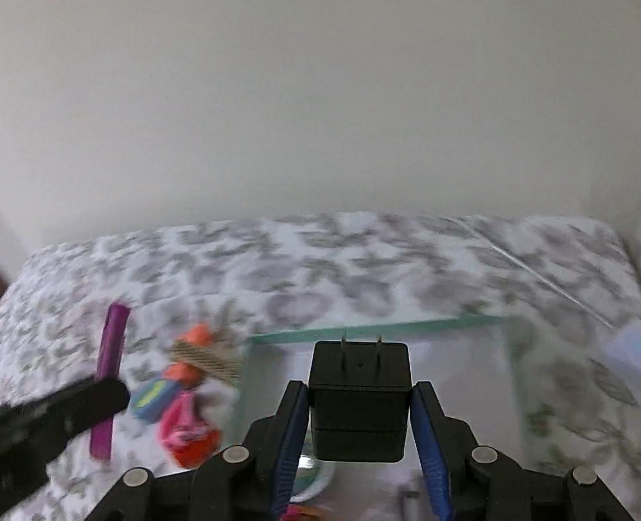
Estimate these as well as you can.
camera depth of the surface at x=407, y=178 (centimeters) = 42.2
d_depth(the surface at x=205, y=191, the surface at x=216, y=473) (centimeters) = 44.5
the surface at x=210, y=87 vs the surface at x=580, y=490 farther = surface at x=210, y=87
